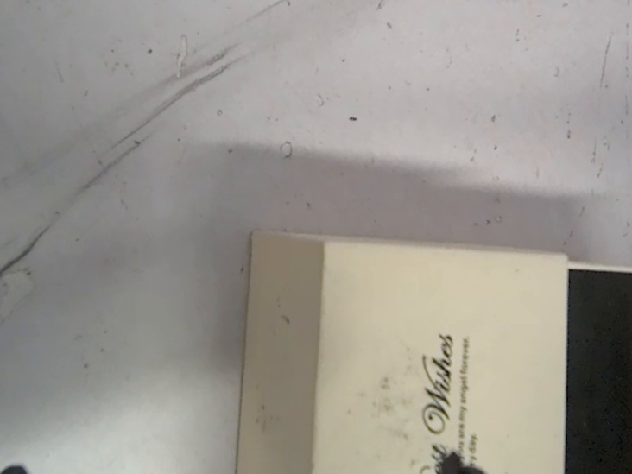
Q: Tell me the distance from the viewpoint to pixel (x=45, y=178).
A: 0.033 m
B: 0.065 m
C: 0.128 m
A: C: 0.128 m
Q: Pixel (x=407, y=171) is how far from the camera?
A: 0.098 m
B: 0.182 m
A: B: 0.182 m
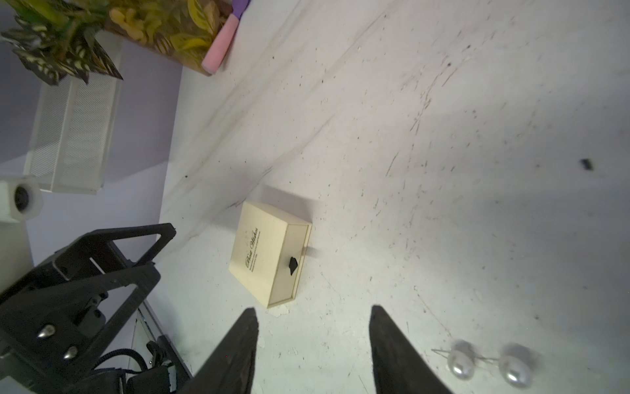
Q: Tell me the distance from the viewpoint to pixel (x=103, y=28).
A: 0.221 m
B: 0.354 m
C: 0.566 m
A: B: 0.354 m
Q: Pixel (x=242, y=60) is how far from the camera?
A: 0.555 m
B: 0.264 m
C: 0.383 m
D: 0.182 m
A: C: 0.383 m
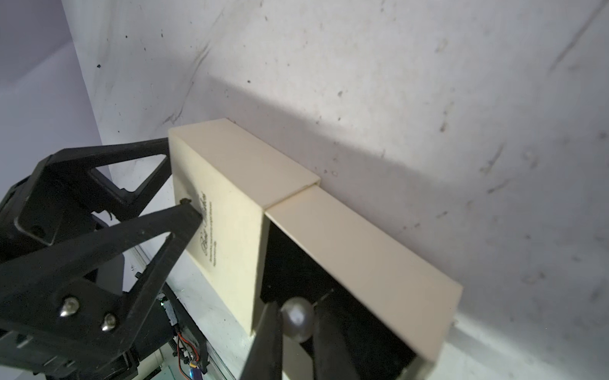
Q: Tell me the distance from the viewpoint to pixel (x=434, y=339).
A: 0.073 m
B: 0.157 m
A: A: 0.073 m
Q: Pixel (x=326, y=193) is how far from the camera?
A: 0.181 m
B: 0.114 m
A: B: 0.114 m
